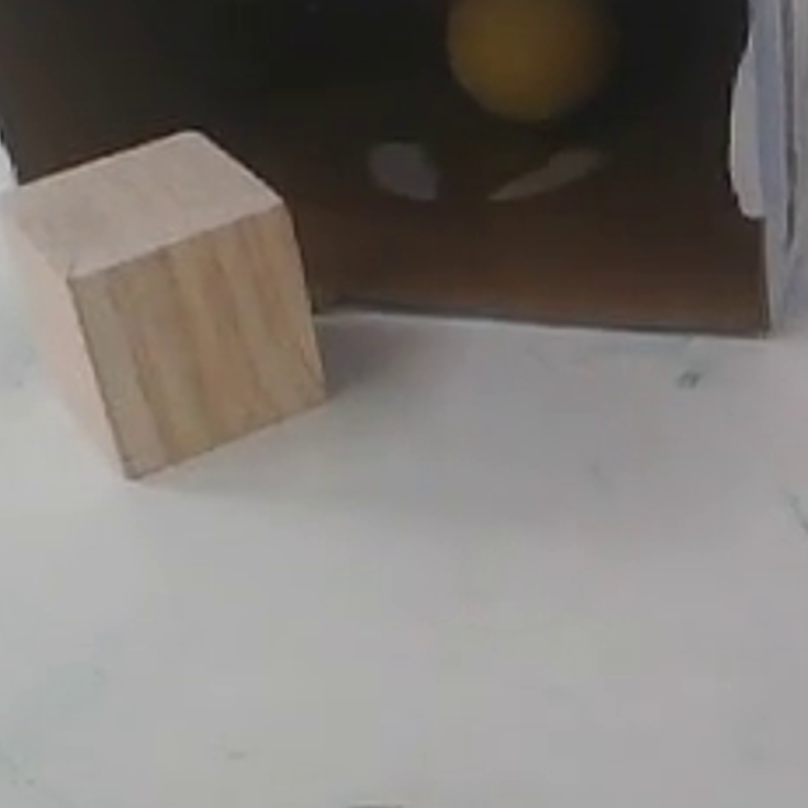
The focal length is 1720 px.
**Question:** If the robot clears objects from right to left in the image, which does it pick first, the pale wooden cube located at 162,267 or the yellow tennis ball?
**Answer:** The yellow tennis ball.

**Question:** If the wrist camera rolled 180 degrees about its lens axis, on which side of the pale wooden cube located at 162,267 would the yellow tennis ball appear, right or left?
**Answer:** Left.

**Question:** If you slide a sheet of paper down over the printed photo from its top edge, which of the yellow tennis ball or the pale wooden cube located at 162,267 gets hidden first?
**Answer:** The yellow tennis ball.

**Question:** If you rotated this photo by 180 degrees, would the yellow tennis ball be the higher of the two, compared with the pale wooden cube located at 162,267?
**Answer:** No.

